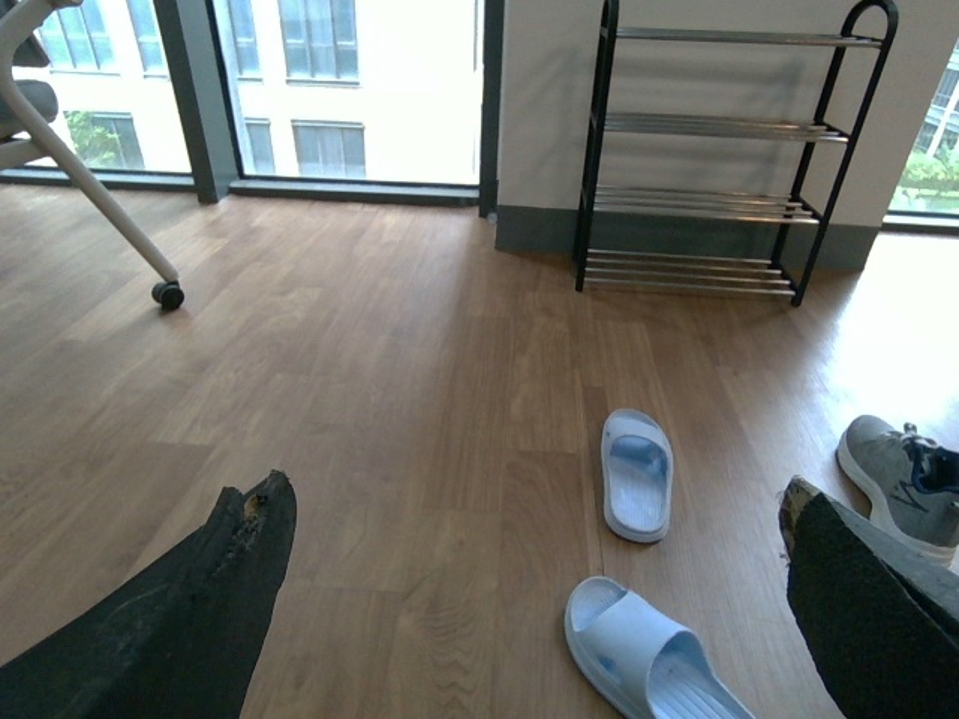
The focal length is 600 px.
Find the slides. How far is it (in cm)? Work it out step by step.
Pixel: (637, 472)
Endpoints: (603, 476), (672, 476)
Size in the image = 672 - 603 = 69 px
Physical size ≈ 8.9 cm
Distance from the camera = focal length × physical size / size in the image = 600 × 8.9 / 69 = 77.4 cm
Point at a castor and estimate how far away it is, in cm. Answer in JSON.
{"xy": [168, 295], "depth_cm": 122.7}
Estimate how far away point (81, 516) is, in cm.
76.0
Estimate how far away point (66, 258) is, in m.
1.471
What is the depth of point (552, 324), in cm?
120.1
